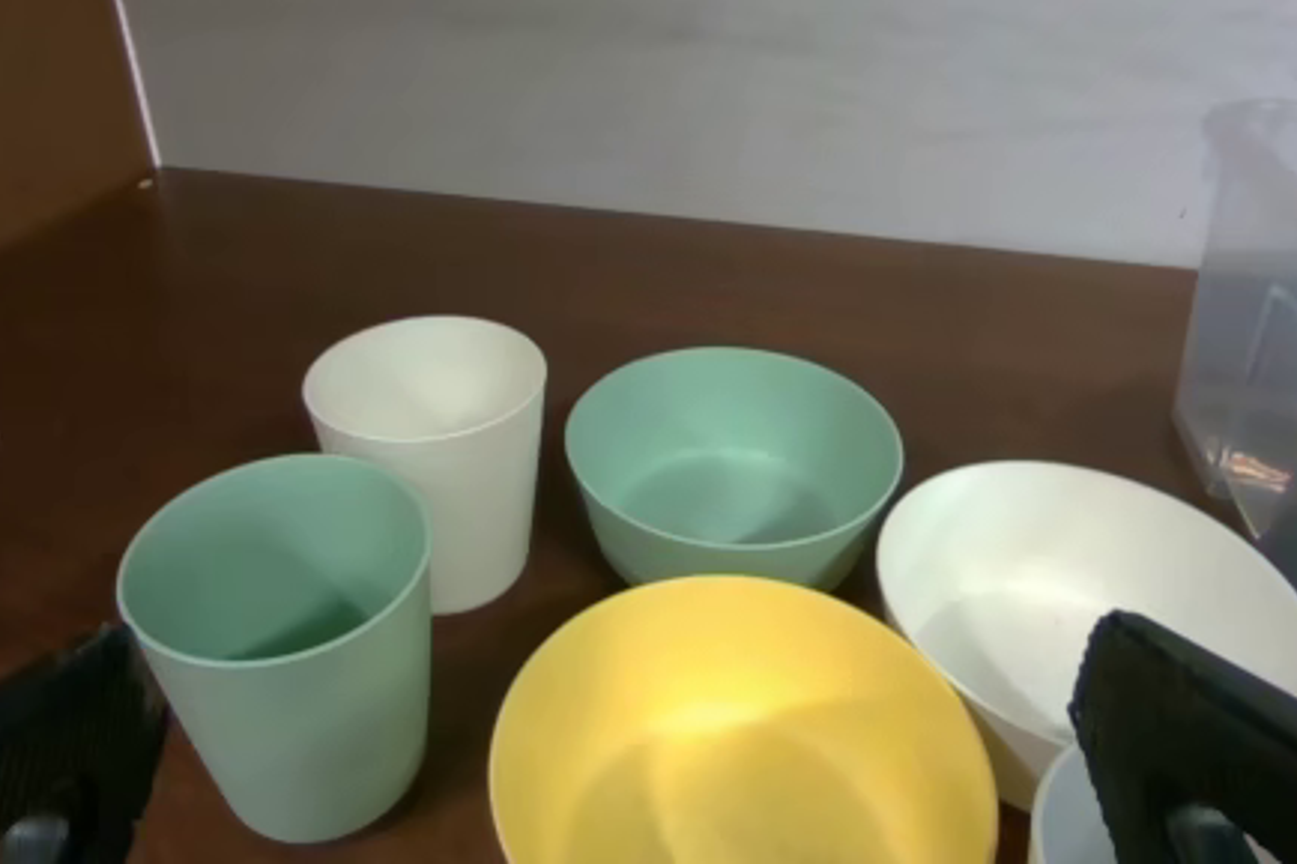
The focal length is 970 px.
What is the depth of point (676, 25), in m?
0.591
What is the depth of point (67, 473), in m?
0.409
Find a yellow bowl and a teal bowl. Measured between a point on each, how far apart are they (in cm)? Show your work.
Yellow bowl: pixel (733, 730), depth ≈ 28.7 cm
Teal bowl: pixel (733, 449), depth ≈ 40.9 cm
Gap across the image ≈ 7.0 cm
Depth gap = 40.9 - 28.7 = 12.2 cm
Straight-line distance = √(gap across the image² + depth gap²) = √(7.0² + 12.2²) = 14.1 cm
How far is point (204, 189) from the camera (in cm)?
69.9
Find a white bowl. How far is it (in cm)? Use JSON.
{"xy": [1026, 545], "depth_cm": 34.1}
